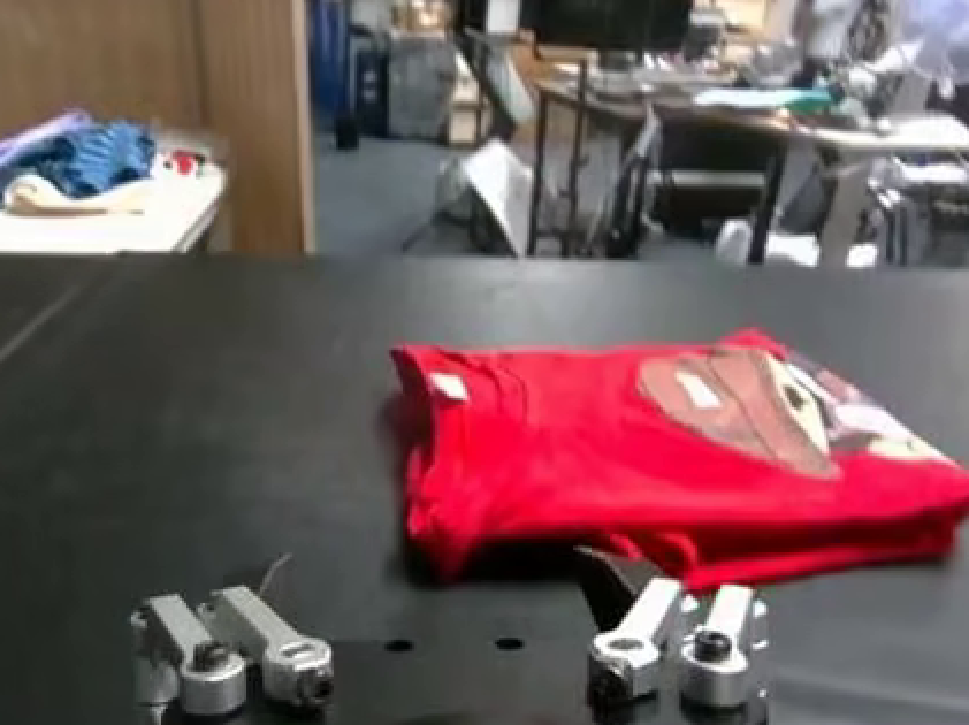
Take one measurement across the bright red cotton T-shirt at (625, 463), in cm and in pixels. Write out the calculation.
Physical size ≈ 27.4 cm
Opposite edges: (408, 473), (937, 451)
Size in the image = √((937 - 408)² + (473 - 451)²) = 529 px
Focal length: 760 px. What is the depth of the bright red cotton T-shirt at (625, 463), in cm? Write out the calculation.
Depth = focal length × physical size / size in the image = 760 × 27.4 / 529 = 39.4 cm
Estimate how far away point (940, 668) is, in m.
0.30
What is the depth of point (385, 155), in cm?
568.6
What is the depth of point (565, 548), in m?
0.36
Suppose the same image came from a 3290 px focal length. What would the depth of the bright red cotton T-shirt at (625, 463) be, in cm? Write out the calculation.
Depth = focal length × physical size / size in the image = 3290 × 27.4 / 529 = 170.4 cm
